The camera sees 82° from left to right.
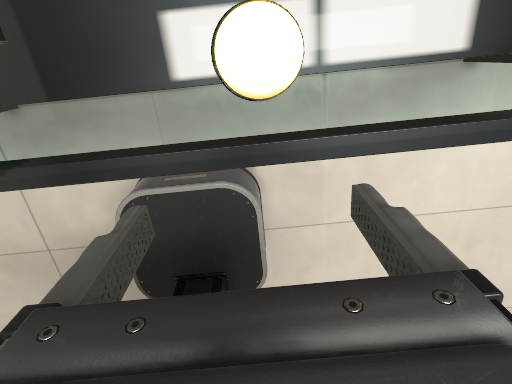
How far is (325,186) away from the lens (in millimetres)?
1188

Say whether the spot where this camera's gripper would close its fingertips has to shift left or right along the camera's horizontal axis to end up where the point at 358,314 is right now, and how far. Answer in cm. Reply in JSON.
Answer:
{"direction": "right", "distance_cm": 2.6}

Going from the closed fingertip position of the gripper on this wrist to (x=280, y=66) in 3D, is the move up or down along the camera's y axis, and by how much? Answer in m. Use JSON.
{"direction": "up", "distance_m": 0.093}

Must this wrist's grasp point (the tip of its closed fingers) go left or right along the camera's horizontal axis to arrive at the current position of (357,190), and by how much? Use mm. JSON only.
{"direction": "right", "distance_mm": 55}

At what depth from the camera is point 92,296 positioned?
0.10 metres

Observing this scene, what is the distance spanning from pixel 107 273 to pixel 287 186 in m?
1.09

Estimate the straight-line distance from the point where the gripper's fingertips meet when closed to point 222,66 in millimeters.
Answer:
99

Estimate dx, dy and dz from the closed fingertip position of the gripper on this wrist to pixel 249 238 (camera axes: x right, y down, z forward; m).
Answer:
(-0.019, 0.145, 0.820)

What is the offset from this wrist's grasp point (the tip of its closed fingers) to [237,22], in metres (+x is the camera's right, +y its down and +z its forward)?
(-0.009, -0.116, 0.020)

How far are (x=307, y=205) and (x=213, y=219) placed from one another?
1.460ft

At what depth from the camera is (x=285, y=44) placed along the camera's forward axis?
189 mm

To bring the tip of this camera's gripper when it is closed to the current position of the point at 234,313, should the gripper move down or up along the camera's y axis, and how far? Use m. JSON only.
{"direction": "down", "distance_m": 0.018}

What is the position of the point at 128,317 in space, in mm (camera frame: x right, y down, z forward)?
(-31, 30, 71)

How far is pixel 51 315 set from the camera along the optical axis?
2.91 inches

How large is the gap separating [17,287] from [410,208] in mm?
1798

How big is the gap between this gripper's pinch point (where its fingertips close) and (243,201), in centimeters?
76.4

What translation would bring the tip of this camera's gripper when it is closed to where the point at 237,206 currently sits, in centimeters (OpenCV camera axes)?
(-5.6, 3.6, 76.9)

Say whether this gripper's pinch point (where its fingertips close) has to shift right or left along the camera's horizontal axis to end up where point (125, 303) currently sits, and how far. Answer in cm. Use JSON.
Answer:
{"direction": "left", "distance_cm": 3.0}

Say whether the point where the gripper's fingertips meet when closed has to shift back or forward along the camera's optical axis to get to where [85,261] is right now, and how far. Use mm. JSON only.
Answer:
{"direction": "back", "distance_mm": 48}

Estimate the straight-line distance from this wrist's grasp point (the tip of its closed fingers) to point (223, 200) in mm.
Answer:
766
